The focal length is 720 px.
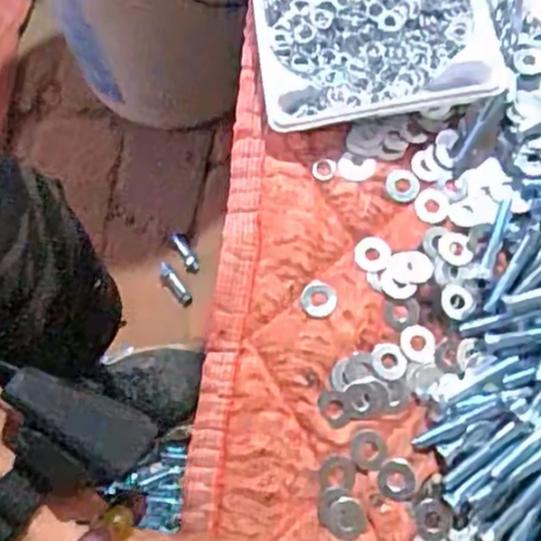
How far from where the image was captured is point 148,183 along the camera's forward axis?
95.7cm

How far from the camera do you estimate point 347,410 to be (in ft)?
1.369

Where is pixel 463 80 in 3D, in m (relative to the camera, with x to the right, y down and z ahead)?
(0.122, -0.120, 0.444)

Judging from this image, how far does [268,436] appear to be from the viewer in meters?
0.410

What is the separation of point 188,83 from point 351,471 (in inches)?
22.99

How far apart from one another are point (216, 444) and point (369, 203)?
174mm

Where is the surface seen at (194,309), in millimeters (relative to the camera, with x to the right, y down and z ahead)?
(-93, 48, 896)

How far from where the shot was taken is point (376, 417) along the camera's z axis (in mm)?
417

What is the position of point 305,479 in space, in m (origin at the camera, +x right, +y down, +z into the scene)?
(0.020, 0.116, 0.407)

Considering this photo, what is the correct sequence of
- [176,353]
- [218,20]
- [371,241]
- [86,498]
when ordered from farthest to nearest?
[176,353] → [218,20] → [371,241] → [86,498]

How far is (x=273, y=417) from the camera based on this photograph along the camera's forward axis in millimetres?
415

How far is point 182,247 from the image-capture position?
0.922 meters

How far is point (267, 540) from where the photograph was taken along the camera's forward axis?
0.395 m

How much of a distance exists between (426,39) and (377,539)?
1.018 feet

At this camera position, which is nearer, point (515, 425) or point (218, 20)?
point (515, 425)

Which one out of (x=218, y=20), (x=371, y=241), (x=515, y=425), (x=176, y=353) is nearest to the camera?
(x=515, y=425)

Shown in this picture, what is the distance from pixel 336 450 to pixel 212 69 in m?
0.546

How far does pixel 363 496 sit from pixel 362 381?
0.063m

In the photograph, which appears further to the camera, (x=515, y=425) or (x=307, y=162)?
(x=307, y=162)

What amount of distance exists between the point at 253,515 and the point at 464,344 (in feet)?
0.512

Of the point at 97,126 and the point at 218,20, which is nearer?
the point at 218,20

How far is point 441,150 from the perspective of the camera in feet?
1.515

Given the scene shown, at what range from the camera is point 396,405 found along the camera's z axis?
419mm
